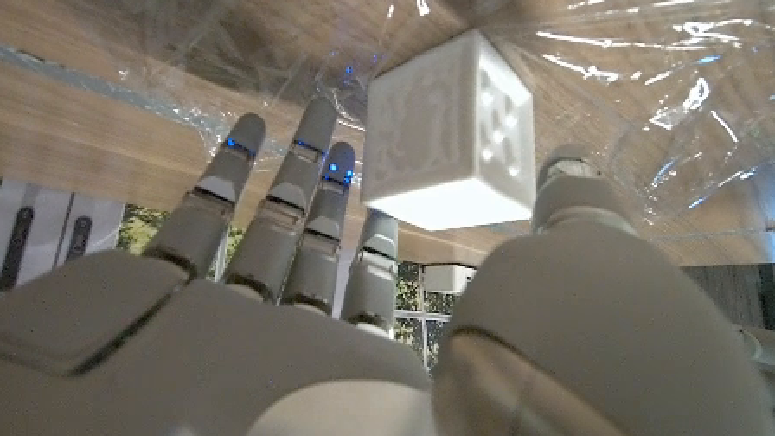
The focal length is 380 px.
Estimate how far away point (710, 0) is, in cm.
11.9
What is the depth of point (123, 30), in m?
0.150
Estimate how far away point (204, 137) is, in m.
0.238
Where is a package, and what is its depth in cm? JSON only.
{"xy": [452, 134], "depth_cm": 13.2}
